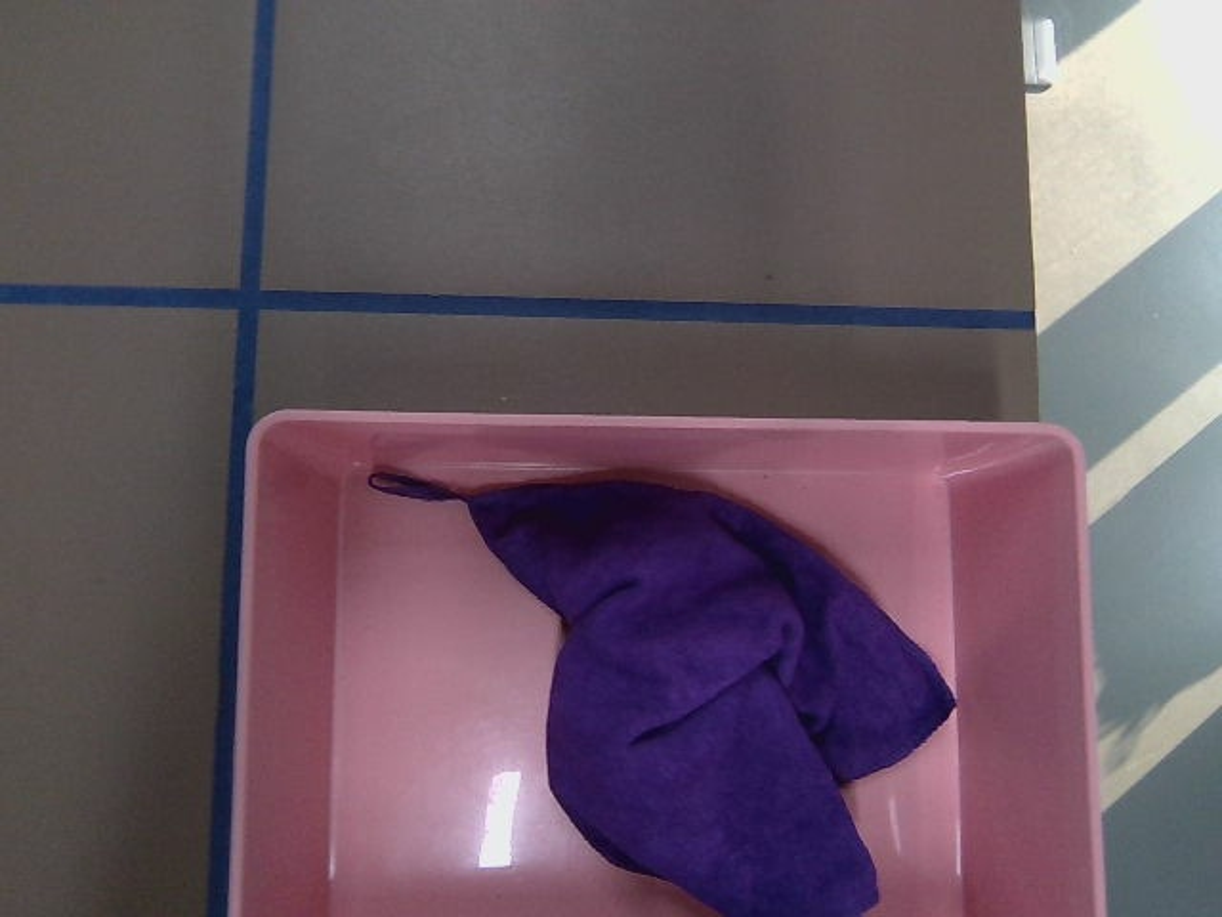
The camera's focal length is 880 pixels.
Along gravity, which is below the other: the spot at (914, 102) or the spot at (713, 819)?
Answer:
spot at (914, 102)
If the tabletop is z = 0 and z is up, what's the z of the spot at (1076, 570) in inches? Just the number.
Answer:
3.8
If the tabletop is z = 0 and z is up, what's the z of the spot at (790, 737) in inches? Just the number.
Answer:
1.7
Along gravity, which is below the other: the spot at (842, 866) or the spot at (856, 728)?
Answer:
spot at (856, 728)
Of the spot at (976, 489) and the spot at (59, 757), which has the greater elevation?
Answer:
spot at (976, 489)
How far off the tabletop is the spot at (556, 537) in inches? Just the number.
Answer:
0.9
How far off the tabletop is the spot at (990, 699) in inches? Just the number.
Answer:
1.2
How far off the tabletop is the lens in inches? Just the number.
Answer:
17.2
